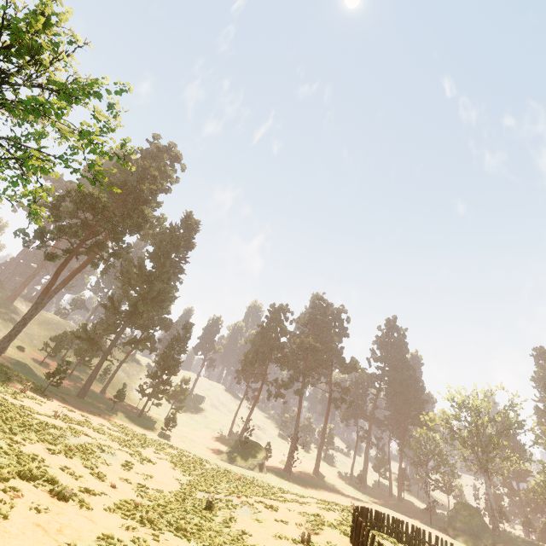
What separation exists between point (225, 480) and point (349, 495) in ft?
116

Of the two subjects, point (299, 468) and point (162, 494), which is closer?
point (162, 494)

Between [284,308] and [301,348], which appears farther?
[284,308]

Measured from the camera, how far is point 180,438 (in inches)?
1658

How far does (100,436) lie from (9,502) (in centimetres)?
1531

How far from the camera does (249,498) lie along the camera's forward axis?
16.5 m

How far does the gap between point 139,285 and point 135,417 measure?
65.7 feet

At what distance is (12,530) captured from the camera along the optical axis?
657cm

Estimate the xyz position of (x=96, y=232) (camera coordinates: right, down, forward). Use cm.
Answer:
(-2309, -531, 3578)

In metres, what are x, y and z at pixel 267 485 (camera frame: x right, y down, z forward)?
(-0.63, 24.06, 30.98)

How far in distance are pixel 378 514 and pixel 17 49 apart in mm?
26640

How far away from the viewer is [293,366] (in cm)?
5294

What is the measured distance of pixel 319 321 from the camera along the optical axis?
6212 cm

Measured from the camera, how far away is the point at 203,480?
67.6 feet

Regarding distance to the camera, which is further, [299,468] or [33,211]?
[299,468]

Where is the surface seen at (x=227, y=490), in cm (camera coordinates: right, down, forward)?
(-319, 1517, 1908)

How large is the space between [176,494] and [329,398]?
50161 mm

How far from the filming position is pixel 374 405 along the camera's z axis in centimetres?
7075

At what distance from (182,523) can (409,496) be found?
86.9 m

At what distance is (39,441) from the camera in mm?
13594

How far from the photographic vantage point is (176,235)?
153ft

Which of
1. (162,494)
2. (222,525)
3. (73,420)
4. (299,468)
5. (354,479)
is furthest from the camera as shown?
(354,479)

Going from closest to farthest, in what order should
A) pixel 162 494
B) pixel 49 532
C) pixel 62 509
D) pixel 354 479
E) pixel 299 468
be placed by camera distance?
pixel 49 532 → pixel 62 509 → pixel 162 494 → pixel 299 468 → pixel 354 479
